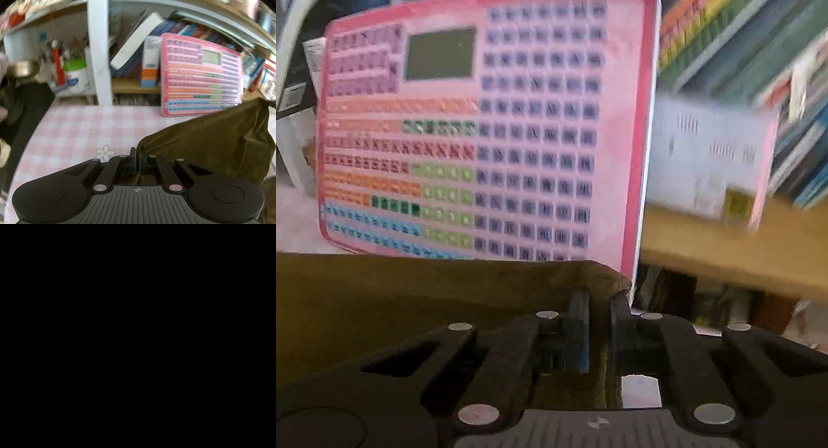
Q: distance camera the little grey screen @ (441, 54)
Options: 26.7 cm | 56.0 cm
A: 26.7 cm
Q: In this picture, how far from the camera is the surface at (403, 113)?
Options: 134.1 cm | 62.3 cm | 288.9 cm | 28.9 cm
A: 28.9 cm
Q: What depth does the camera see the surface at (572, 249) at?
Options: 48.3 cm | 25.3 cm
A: 25.3 cm
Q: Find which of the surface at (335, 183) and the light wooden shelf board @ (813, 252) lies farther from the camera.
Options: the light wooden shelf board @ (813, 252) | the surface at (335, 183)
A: the surface at (335, 183)
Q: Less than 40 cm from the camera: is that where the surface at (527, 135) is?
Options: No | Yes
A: Yes
